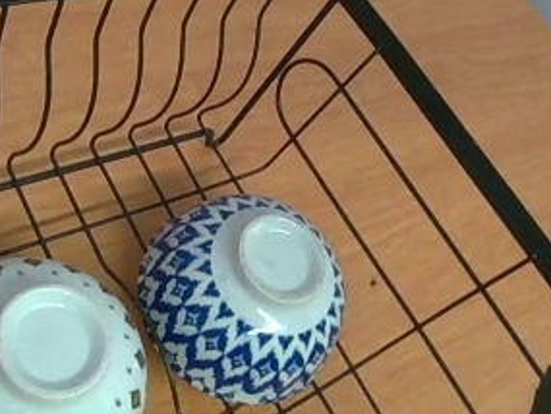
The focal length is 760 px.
1. What distance is point column 316, row 198 from the camera at?
a) 15 centimetres b) 8 centimetres c) 53 centimetres d) 28 centimetres
c)
2. How far does the camera sit from point column 546, row 111?
a) 74 centimetres b) 142 centimetres
a)
3. Point column 422, row 254 — depth?
a) 80 centimetres b) 117 centimetres c) 55 centimetres d) 38 centimetres
c)
